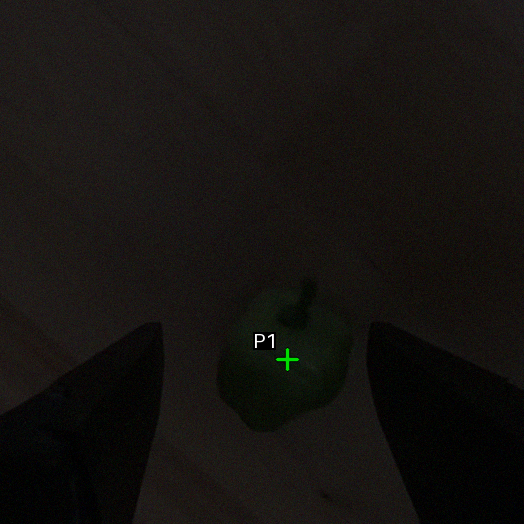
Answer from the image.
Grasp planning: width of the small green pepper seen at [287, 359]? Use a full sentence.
The real width of the small green pepper seen at [287, 359] is roughly 3.4 centimetres.
